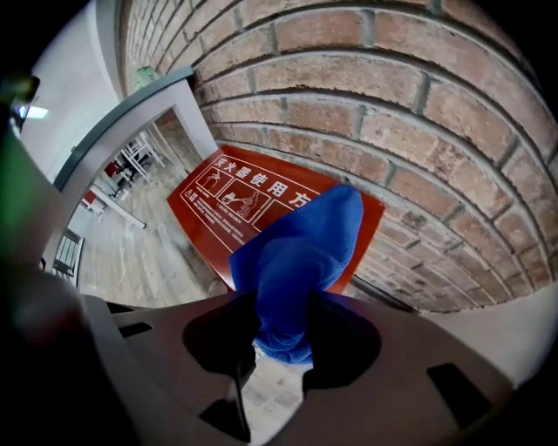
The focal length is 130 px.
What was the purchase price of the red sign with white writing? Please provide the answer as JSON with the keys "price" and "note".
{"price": null, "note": "The price cannot be determined from the photo."}
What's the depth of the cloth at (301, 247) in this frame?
Roughly 107 millimeters.
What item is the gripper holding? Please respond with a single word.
Cloth
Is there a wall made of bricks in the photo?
Yes, there is.
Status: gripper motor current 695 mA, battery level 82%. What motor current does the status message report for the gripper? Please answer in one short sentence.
The reported gripper motor current is 695 mA.
